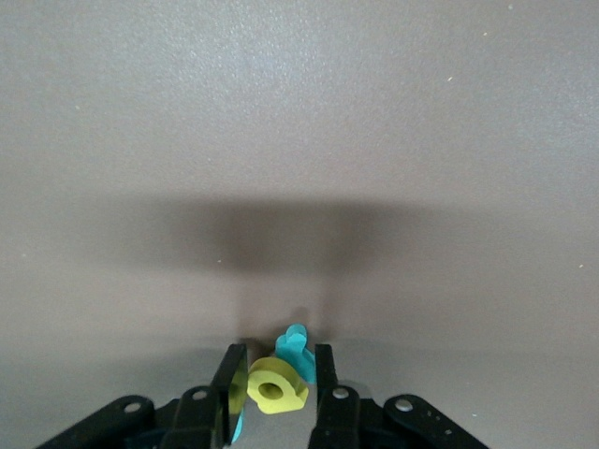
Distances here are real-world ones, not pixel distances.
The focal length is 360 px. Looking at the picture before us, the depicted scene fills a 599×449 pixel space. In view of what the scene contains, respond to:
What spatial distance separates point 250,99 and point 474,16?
92mm

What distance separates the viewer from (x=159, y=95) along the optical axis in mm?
138

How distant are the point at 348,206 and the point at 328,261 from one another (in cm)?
2.5

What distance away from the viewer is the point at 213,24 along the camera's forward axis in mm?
134

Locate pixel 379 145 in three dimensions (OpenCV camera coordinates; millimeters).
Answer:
(31, -34, 147)

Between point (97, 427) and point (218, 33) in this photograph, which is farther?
point (218, 33)

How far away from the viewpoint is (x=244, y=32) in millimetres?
135

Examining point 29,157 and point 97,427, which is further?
point 29,157

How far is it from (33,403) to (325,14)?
0.688 feet

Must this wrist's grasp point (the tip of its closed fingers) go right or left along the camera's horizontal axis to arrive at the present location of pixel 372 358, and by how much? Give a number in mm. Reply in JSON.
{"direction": "right", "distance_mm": 43}

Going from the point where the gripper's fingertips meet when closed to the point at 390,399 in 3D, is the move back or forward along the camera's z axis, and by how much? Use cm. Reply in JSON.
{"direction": "back", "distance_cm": 5.1}

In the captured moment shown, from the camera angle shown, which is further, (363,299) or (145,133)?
(363,299)

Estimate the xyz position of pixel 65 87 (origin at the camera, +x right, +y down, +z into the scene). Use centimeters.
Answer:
(-8.9, -5.3, 13.5)

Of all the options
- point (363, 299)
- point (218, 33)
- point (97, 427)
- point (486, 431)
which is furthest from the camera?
point (486, 431)

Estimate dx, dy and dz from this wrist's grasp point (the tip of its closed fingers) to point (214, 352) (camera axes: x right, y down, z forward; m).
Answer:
(-0.030, -0.006, 0.000)

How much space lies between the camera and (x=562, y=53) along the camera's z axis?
0.143 metres

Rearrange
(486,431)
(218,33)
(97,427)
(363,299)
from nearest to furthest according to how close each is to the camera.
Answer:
1. (97,427)
2. (218,33)
3. (363,299)
4. (486,431)

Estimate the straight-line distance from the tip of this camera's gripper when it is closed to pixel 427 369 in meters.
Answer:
0.071

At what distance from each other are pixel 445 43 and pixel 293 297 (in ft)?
0.395

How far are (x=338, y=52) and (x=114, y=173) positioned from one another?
0.100 metres

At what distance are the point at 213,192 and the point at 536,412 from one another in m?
0.194

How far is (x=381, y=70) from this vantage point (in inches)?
5.55

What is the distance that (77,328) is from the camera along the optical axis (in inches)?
6.21

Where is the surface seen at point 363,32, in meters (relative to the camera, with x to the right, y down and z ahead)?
(0.023, -0.075, 0.137)

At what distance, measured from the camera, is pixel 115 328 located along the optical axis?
159 mm

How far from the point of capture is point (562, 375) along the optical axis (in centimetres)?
18.0

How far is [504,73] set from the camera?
0.472ft
